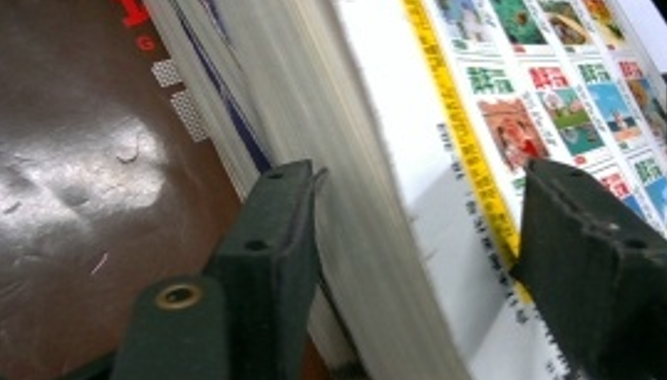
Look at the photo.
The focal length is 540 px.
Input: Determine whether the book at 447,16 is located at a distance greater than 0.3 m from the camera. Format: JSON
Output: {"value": false}
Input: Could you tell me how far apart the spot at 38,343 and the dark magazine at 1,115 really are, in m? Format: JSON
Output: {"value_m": 0.046}
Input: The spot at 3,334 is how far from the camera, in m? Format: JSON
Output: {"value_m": 0.099}
